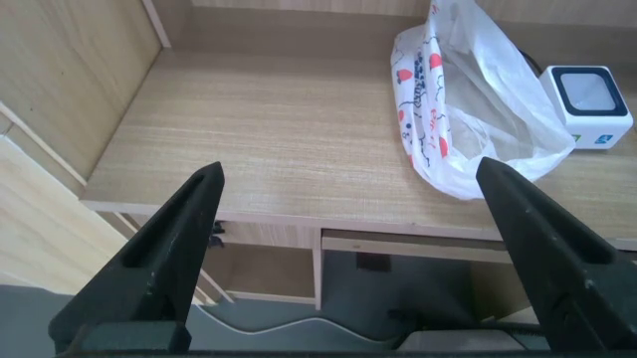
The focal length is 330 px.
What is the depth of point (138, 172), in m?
0.45
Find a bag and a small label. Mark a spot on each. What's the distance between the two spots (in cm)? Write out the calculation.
Bag: at (476, 109), depth: about 51.1 cm
Small label: at (604, 138), depth: about 46.6 cm
Offset in the image plane: about 17.3 cm
Depth offset = 51.1 - 46.6 = 4.5 cm
Distance = sqrt(offset in the image plane^2 + depth offset^2) = sqrt(17.3^2 + 4.5^2) = 17.9 cm
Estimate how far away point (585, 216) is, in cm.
42.7
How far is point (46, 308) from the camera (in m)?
1.09
